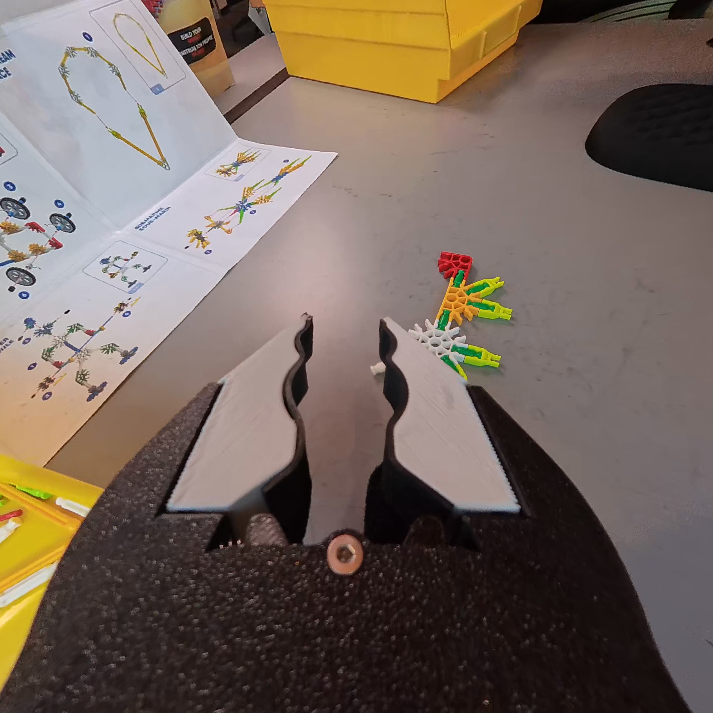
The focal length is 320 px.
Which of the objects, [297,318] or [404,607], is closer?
[404,607]

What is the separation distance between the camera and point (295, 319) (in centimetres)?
23.0

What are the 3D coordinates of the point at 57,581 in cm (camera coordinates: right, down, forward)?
(-4.9, 3.7, 5.1)

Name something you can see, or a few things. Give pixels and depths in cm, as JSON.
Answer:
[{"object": "small built assembly", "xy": [459, 320], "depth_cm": 20.6}, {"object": "instruction sheet", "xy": [97, 190], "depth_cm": 29.4}, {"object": "grey table", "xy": [382, 206], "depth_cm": 28.5}]

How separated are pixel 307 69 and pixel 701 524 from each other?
0.613 m

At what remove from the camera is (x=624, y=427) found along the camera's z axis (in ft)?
0.539

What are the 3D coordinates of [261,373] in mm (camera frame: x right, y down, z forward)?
(-30, 5, 99)

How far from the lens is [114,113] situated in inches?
11.51

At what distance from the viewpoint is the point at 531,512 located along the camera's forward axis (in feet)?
0.208

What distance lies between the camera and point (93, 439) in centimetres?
19.8

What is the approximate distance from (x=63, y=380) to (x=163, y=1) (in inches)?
18.75

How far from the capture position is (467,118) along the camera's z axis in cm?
34.4

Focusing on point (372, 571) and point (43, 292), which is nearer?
point (372, 571)

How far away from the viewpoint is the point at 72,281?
0.282 meters

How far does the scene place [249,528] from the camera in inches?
2.42

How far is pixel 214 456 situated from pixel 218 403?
0.019 m

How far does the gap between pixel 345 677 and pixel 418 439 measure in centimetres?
4.6

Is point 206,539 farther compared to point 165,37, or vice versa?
point 165,37
